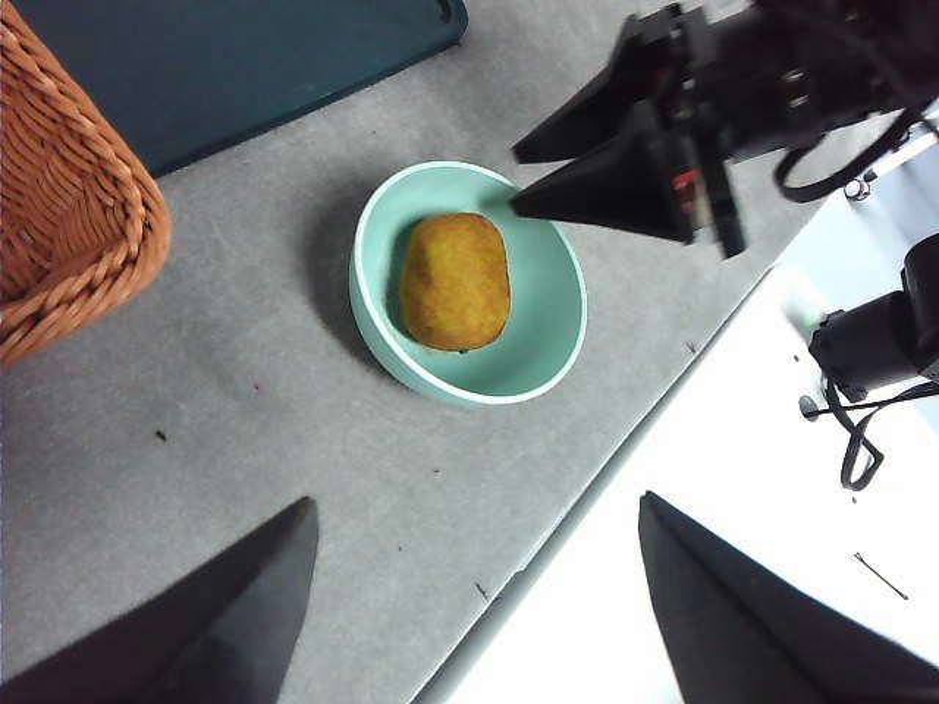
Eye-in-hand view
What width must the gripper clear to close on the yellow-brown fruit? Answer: Approx. 0.054 m
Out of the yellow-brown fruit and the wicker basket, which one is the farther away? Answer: The yellow-brown fruit
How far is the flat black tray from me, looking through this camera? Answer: Approx. 0.338 m
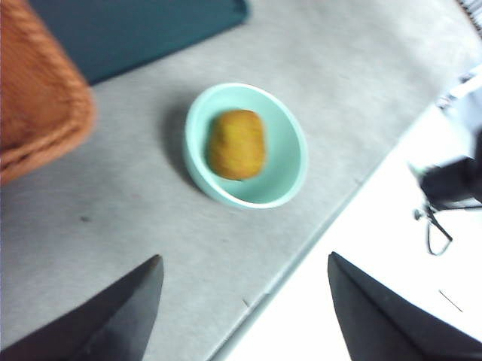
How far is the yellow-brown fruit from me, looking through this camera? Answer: Approx. 0.316 m
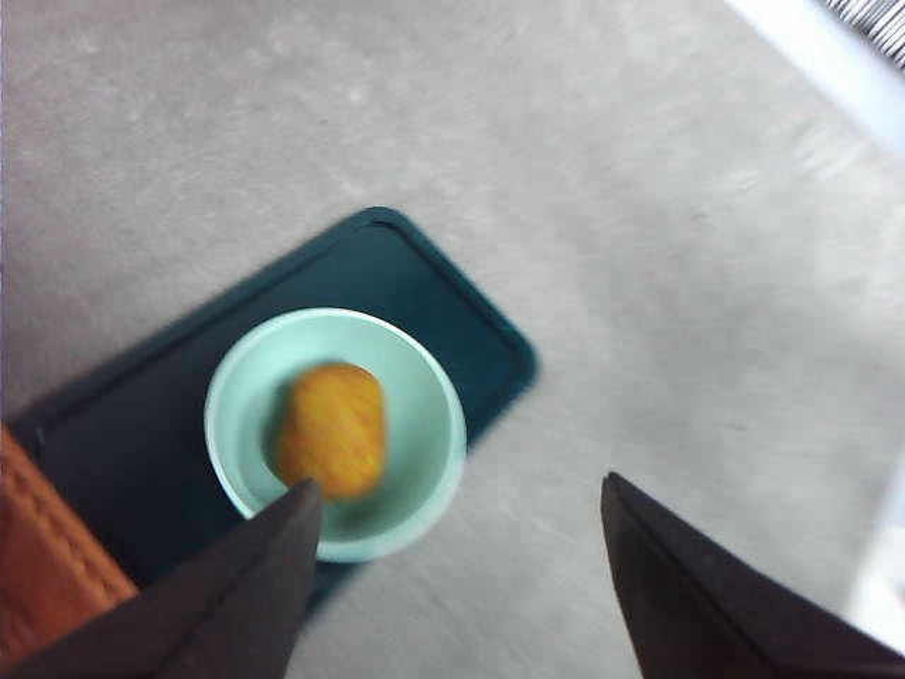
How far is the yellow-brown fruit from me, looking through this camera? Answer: Approx. 0.320 m
